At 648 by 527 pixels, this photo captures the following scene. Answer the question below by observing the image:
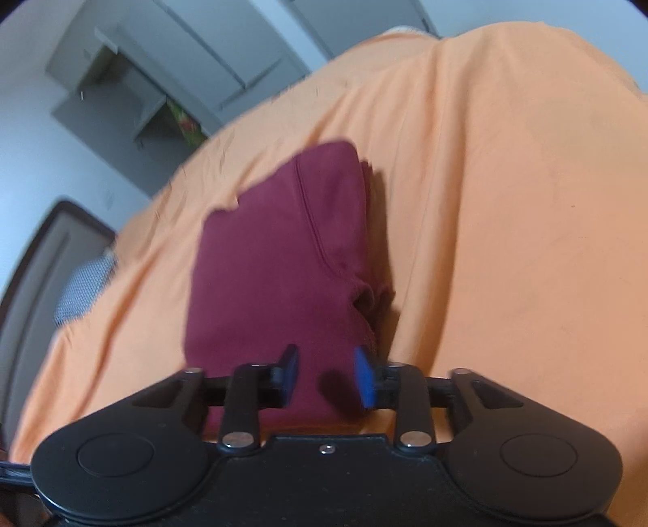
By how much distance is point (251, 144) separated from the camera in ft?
3.00

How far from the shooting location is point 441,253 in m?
0.18

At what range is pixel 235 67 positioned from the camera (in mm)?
1850

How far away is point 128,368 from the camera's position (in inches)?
14.73

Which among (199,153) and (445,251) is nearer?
(445,251)

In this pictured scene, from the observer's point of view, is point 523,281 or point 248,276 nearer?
point 523,281

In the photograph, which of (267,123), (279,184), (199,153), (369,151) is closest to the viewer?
(279,184)

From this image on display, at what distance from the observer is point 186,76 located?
6.029ft

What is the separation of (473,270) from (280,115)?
3.137 feet

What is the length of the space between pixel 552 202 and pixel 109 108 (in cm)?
345.3

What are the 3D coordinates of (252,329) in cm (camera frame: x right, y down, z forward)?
(-4.7, 2.9, 17.7)

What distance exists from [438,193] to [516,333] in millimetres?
108

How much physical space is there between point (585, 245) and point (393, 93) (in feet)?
0.89

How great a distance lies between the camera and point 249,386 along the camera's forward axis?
0.255 feet

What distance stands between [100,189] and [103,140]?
0.54 m

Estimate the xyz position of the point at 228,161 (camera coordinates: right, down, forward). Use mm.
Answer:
(-361, -418, 972)

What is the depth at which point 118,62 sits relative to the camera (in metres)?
1.92

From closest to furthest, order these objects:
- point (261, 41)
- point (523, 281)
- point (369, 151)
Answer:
point (523, 281) → point (369, 151) → point (261, 41)

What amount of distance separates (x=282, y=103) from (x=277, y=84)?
1.40m

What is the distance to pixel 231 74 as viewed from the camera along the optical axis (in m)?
1.90

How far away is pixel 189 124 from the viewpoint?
2.36 m

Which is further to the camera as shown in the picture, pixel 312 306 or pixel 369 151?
pixel 369 151

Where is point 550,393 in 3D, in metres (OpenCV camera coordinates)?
(0.105, 0.054, 0.112)
